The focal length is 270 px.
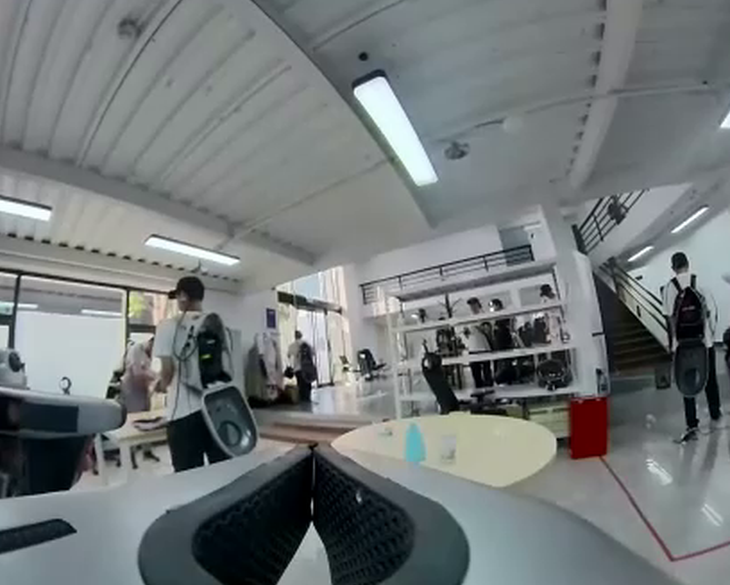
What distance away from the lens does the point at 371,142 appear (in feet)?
6.452

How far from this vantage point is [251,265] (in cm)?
454.8

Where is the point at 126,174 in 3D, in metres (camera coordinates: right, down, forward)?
(-2.036, -1.121, 1.730)

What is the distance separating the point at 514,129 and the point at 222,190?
8.479 ft

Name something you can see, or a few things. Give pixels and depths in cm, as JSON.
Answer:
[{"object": "container", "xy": [415, 440], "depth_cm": 95.3}]

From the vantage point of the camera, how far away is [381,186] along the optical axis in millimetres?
2868

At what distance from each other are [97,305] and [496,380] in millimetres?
5907

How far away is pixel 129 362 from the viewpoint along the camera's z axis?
8.342 feet

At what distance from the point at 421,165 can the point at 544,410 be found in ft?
8.181

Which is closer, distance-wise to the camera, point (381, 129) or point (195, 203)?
point (381, 129)

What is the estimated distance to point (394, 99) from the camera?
4.613ft

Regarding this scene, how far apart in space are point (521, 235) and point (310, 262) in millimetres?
6989

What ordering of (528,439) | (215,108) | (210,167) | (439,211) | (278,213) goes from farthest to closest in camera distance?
(439,211) → (278,213) → (210,167) → (215,108) → (528,439)

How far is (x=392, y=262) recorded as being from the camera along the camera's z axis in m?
9.550

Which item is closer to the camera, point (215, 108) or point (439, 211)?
point (215, 108)

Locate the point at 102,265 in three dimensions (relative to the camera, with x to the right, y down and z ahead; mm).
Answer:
(-3737, -488, 2798)

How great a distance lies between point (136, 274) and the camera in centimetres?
330.6

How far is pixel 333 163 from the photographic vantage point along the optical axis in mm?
2378
